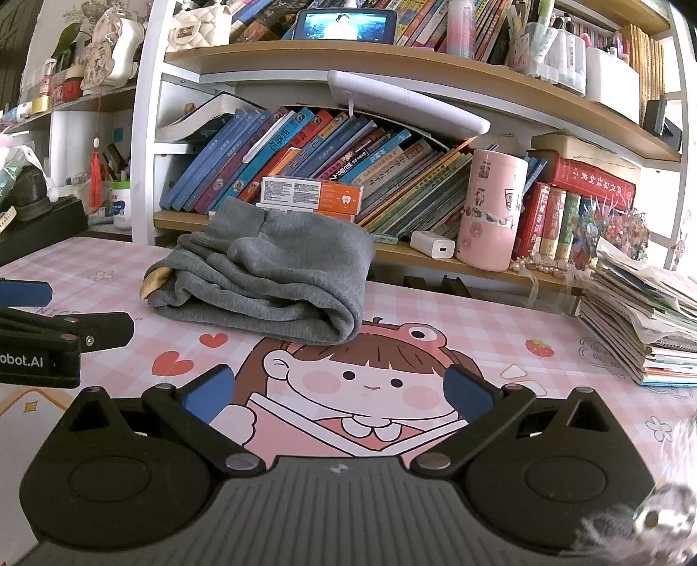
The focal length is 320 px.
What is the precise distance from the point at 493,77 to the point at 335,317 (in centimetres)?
38.4

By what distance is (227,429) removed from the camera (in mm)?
174

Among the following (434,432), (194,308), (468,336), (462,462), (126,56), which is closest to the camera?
(462,462)

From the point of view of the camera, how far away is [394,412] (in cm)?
20.6

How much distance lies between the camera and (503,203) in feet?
1.232

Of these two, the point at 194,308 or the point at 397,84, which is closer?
the point at 194,308

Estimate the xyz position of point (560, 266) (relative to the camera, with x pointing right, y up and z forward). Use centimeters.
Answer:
(35.6, 3.9, 43.2)

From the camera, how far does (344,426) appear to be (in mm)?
190

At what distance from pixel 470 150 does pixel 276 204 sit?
0.310 metres

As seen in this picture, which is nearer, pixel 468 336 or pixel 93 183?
pixel 468 336

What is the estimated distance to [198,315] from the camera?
10.70 inches

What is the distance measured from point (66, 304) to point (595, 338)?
0.653 m

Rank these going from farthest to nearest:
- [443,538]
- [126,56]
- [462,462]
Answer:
1. [126,56]
2. [462,462]
3. [443,538]

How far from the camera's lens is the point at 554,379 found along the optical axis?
0.825ft

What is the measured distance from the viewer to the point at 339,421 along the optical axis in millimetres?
195

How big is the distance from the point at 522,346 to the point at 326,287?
22.2 cm

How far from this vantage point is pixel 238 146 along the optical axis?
485 mm

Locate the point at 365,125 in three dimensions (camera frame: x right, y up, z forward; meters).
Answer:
(0.042, 0.247, 0.443)

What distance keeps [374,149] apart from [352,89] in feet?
0.404

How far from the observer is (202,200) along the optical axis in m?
0.520

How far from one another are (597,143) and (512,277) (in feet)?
1.055

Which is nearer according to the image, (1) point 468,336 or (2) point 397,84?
(1) point 468,336

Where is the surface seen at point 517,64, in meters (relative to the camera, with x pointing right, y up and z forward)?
(0.259, 0.325, 0.330)
